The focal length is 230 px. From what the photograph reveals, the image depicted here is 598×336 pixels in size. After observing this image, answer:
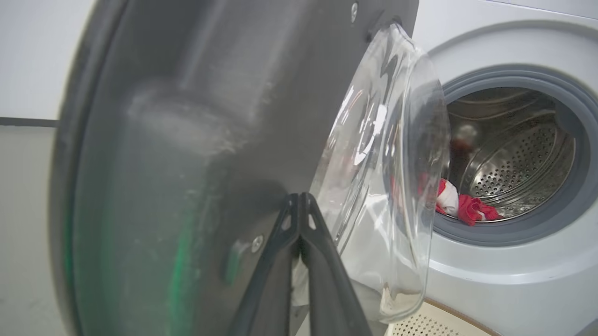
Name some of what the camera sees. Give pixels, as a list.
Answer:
- washing machine door (186,139)
- glass bowl (397,186)

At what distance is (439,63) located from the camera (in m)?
0.386

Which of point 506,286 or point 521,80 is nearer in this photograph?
point 521,80

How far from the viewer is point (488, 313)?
491 millimetres

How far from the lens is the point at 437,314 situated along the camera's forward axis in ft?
1.767

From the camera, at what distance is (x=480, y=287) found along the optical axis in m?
0.480

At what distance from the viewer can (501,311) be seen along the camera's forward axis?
1.558ft

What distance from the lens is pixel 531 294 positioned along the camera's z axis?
434 mm

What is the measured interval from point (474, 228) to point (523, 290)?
146mm

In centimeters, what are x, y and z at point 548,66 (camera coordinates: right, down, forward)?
(37.0, -17.2, 31.6)

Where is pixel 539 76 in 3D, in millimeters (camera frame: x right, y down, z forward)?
(370, -162, 331)

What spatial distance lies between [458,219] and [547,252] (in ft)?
0.515

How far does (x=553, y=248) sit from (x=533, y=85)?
0.305 metres

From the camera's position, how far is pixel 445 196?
53.5 cm

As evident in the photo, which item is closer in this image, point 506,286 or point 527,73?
point 527,73

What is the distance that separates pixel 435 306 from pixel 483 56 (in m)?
0.534

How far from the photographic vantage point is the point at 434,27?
0.352 m
